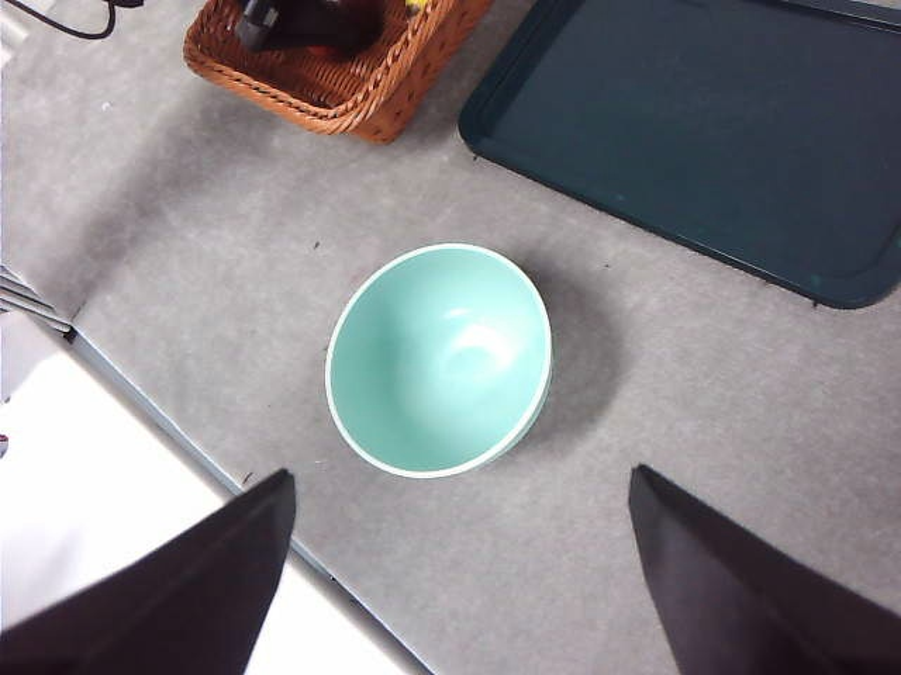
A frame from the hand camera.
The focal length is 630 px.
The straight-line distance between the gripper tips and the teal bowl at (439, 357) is 25 cm.
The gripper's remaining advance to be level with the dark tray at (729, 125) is 26 cm.
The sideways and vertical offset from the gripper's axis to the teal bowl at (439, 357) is 1 cm left and 7 cm down.
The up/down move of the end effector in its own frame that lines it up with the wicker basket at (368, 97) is 7 cm up.
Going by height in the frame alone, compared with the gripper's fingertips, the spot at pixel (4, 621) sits lower.
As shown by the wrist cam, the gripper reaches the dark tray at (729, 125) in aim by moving up.
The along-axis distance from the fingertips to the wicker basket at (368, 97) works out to 30 cm.
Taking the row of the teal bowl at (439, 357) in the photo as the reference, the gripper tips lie below it.
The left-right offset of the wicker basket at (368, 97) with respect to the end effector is 6 cm left.
